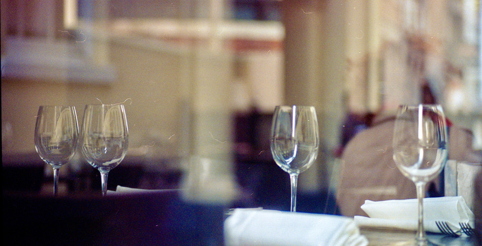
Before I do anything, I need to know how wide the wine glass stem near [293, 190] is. 0.8 cm.
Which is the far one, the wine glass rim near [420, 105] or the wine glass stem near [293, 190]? The wine glass stem.
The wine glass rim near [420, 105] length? 6.4 cm.
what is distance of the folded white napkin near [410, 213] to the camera 93.6 cm.
